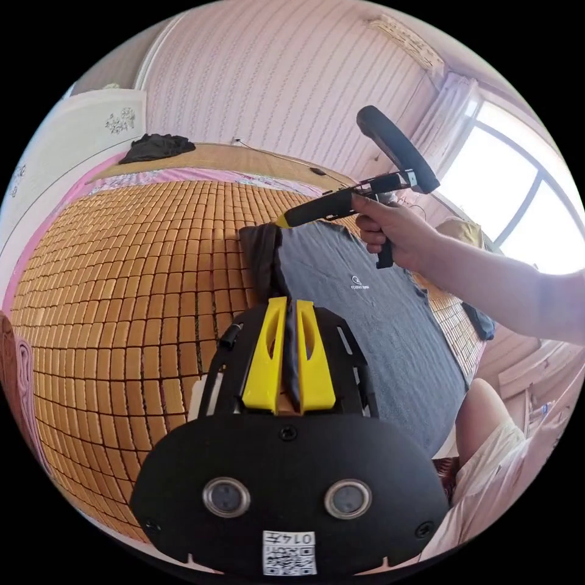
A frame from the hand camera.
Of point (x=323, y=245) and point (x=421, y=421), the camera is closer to point (x=421, y=421).
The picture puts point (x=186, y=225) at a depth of 404 mm.
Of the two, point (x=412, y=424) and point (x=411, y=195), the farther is point (x=411, y=195).
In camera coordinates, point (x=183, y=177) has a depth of 603 mm.
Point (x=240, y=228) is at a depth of 438 mm.
